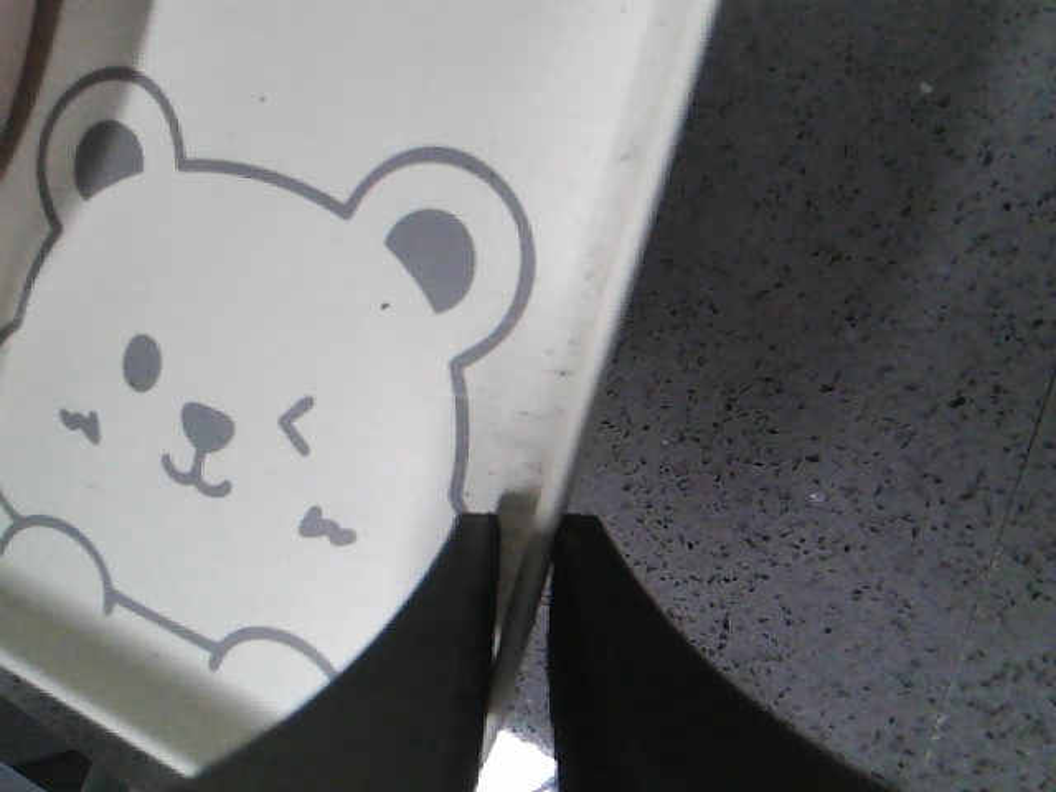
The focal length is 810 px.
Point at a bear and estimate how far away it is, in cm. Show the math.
Location: (240, 347)
Edge pixels: (175, 662), (294, 178)
Size in the image = √((294 - 175)² + (662 - 178)²) = 498 px
Physical size ≈ 8.6 cm
Depth = focal length × physical size / size in the image = 810 × 8.6 / 498 = 14.0 cm
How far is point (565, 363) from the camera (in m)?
0.120
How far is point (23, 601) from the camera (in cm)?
15.2
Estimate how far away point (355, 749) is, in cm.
6.1
